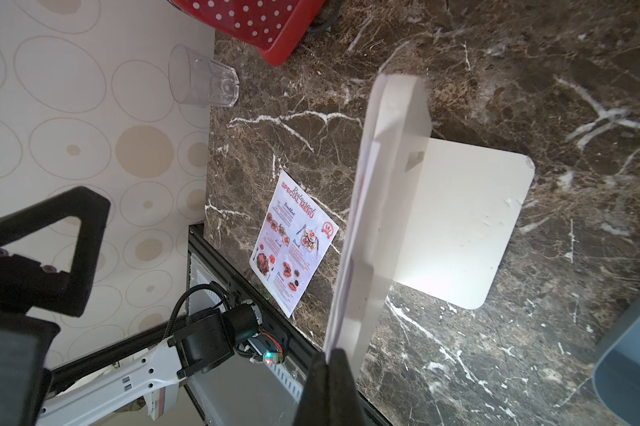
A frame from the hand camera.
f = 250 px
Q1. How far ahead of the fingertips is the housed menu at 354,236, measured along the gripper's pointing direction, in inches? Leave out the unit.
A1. 0.6

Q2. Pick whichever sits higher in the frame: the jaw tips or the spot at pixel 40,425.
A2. the jaw tips

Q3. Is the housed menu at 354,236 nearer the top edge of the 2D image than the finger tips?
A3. yep

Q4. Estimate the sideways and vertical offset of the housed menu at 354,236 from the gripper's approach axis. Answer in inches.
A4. right by 0.3; up by 1.7

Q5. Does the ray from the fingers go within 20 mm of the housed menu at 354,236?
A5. nope

